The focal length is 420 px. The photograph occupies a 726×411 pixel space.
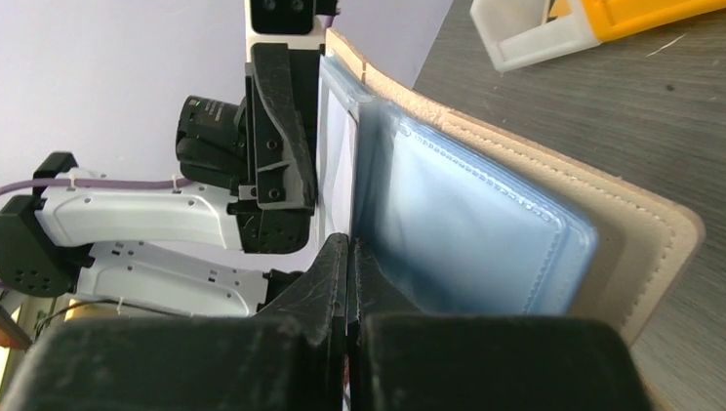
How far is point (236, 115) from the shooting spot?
332 mm

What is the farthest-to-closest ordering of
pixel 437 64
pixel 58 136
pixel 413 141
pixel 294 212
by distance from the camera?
1. pixel 58 136
2. pixel 437 64
3. pixel 294 212
4. pixel 413 141

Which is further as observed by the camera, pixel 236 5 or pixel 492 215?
pixel 236 5

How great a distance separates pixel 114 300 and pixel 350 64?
41.9 centimetres

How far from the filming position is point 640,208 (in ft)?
0.232

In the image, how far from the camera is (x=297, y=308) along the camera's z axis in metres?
0.082

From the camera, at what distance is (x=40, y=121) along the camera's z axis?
2.192 feet

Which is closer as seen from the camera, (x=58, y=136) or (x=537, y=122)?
(x=537, y=122)

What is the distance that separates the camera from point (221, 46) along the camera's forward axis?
67.7cm

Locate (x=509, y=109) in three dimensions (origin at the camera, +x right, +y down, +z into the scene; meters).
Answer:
(0.150, -0.098, 0.431)

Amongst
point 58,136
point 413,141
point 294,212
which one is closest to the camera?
point 413,141

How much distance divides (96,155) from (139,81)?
0.150 meters

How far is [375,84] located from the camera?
144 mm

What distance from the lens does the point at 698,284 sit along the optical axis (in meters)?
0.227

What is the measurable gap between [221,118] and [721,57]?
34.2cm

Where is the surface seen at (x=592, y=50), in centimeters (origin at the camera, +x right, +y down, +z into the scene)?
(19.2, -12.9, 34.9)

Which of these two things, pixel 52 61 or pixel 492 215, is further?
pixel 52 61

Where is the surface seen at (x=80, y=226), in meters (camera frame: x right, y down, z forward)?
(-0.261, 0.020, 0.383)

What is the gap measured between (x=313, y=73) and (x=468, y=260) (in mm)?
204

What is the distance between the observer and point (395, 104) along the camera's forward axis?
12.6 cm

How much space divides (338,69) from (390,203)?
7.1 centimetres

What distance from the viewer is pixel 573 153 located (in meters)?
0.335

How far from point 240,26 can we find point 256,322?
72.9cm
